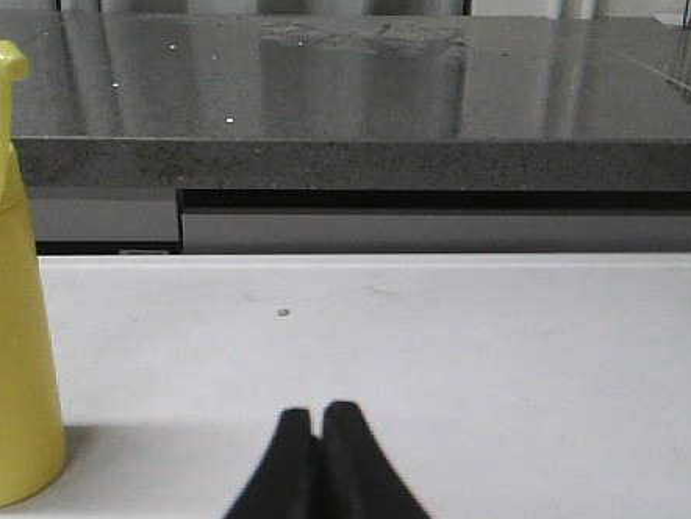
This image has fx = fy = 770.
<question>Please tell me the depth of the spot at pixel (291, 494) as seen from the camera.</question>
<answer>It's roughly 3.4 inches from the lens.</answer>
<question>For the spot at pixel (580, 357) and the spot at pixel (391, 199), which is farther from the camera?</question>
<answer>The spot at pixel (391, 199).</answer>
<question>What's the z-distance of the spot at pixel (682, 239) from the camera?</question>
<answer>The spot at pixel (682, 239) sits about 24.6 inches away.</answer>
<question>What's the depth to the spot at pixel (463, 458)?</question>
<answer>It's roughly 15.5 inches from the lens.</answer>
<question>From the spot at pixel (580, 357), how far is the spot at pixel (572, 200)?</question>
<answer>About 7.0 inches, straight-line.</answer>
